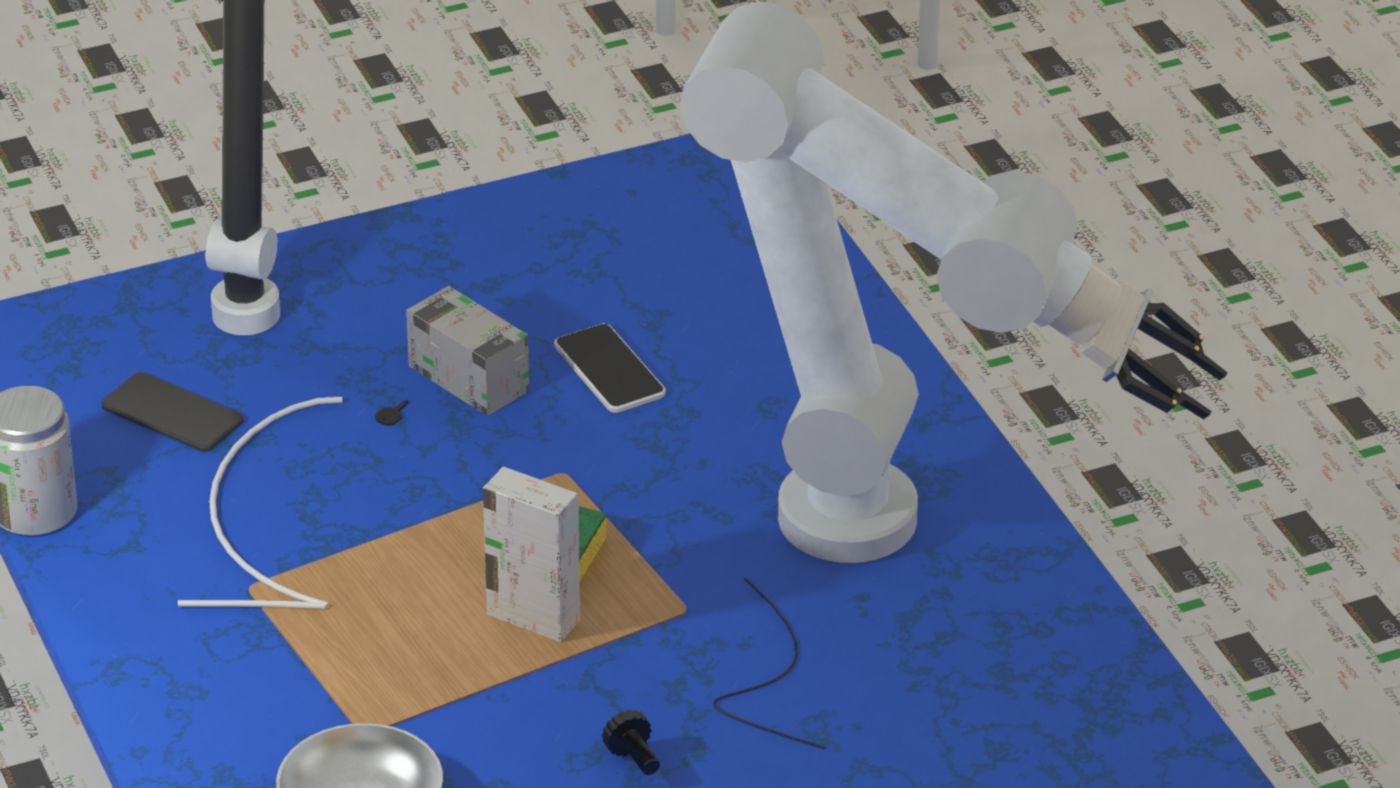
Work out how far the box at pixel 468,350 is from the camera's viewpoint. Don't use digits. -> four hundred eighty-nine centimetres
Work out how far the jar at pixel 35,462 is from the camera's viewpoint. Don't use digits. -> four hundred seventy centimetres
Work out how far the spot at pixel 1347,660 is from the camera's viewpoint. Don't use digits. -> five hundred fifty-four centimetres
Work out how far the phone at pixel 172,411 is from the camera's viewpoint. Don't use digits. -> four hundred ninety-two centimetres
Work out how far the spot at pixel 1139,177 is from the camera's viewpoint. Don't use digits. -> six hundred thirty-three centimetres
